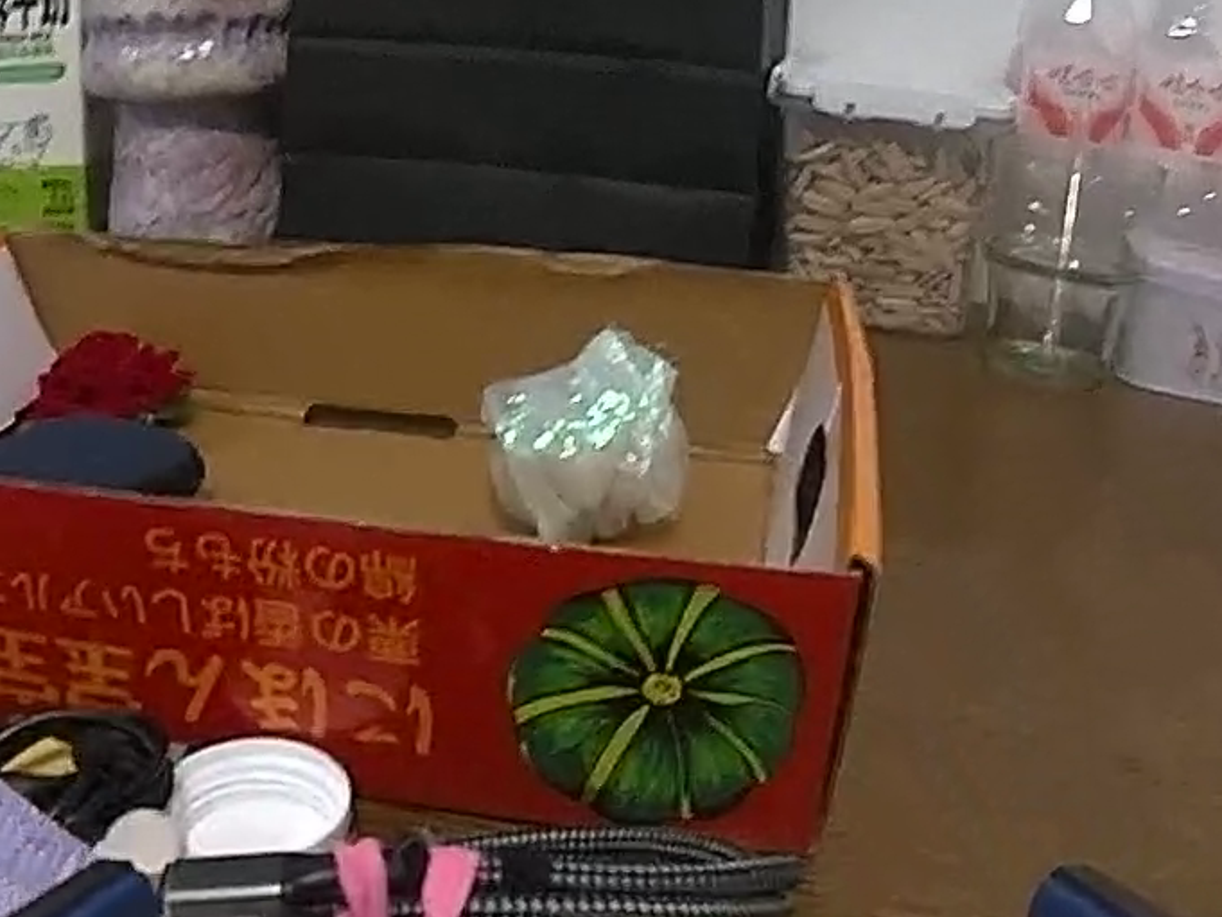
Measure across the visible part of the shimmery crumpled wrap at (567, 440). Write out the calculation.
Real size ~ 5.9 cm
Endpoints: (488, 454), (683, 421)
Apparent size = sqrt((683 - 488)**2 + (454 - 421)**2) = 198 px
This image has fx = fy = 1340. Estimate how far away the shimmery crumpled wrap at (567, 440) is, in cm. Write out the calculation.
Depth = focal length * real size / apparent size = 1340 * 5.9 / 198 = 39.9 cm
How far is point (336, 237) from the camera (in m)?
0.695
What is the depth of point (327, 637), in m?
0.275
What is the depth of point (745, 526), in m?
0.436
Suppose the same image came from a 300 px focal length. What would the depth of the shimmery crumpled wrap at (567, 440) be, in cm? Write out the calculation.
Depth = focal length * real size / apparent size = 300 * 5.9 / 198 = 8.9 cm
